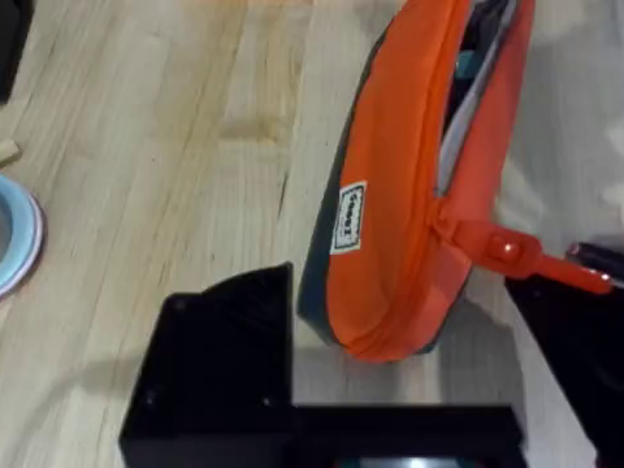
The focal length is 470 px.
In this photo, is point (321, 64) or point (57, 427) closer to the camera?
point (57, 427)

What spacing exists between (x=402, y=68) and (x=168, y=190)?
0.151 metres

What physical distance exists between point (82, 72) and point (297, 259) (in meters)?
0.191

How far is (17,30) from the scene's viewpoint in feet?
1.004

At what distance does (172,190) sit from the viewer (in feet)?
0.937

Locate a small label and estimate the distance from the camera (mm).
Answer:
(350, 216), 236 mm

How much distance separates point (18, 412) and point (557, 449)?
28.0cm

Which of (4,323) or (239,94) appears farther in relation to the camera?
(239,94)

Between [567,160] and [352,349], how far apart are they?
0.203 metres

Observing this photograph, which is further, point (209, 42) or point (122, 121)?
point (209, 42)

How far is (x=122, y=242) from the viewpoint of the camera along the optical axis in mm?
272

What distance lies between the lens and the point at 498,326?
274mm

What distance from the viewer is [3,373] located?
9.51 inches

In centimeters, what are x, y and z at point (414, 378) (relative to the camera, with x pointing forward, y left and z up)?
(25.9, -5.5, -7.9)

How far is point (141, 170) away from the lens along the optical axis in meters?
0.289

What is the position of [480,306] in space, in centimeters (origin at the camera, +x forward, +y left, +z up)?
(27.7, -9.7, -4.2)

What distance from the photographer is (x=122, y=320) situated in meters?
0.256

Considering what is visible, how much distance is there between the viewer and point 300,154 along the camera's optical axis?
0.302 meters
